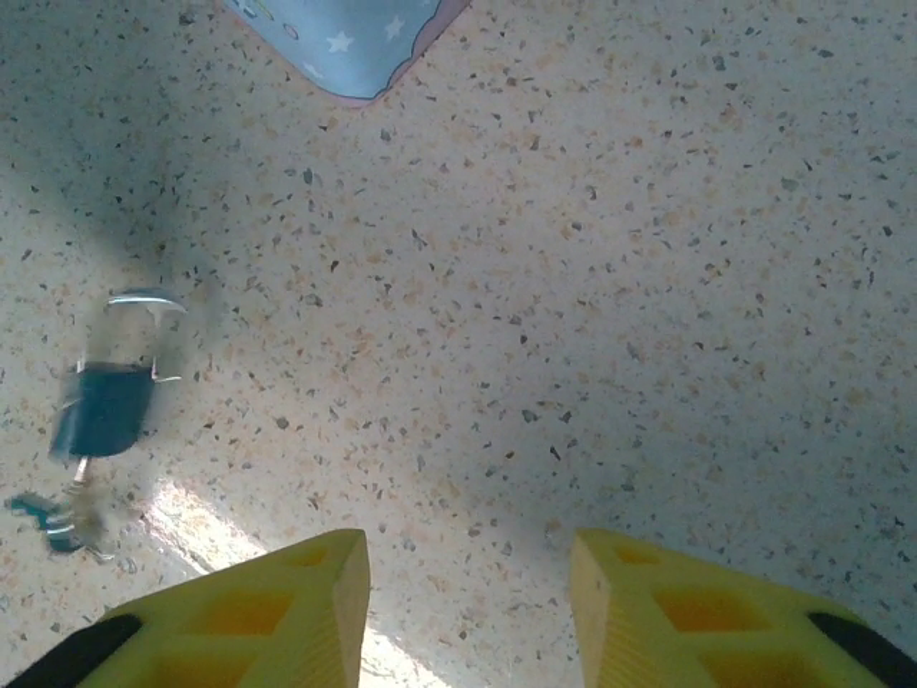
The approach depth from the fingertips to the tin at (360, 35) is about 4 inches.
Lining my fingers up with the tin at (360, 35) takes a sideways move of 1 inch left.
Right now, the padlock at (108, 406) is 5 inches from the gripper tips.
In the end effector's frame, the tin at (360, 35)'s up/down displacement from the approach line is 3 inches up.
